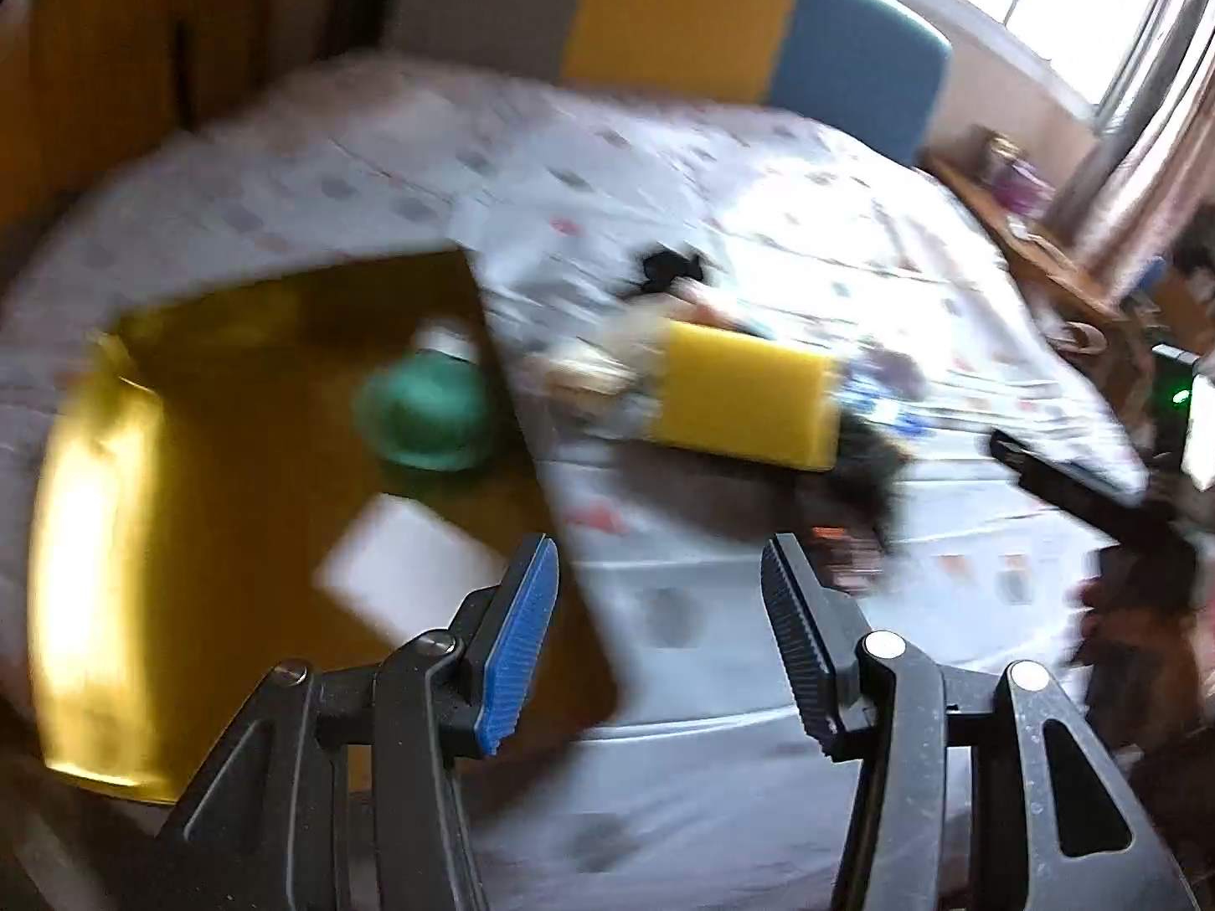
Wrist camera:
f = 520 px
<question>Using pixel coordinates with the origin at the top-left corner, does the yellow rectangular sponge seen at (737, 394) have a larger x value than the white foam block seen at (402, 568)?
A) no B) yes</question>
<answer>B)</answer>
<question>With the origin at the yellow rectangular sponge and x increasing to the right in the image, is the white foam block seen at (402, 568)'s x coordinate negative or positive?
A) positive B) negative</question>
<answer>B)</answer>
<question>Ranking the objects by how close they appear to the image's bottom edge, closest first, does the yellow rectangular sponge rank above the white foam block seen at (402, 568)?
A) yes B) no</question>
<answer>B)</answer>
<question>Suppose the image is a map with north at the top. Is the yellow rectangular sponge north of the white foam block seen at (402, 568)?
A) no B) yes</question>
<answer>B)</answer>
